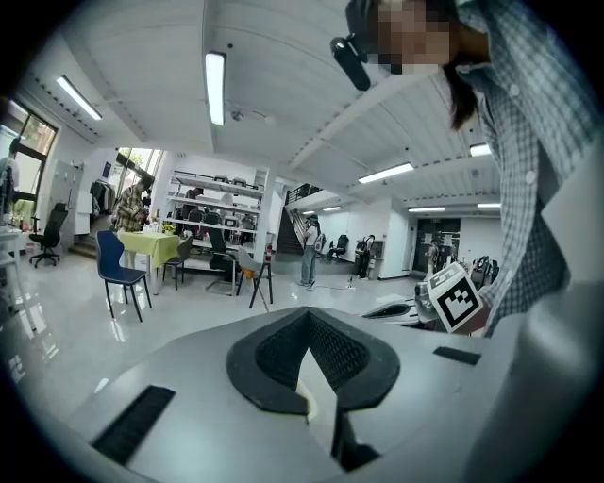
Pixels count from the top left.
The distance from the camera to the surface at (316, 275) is 390 centimeters.
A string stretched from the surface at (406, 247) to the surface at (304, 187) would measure 502 centimeters.
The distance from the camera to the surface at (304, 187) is 629 centimeters.
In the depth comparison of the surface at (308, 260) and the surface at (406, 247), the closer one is the surface at (308, 260).
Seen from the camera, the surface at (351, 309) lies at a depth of 207 centimeters.
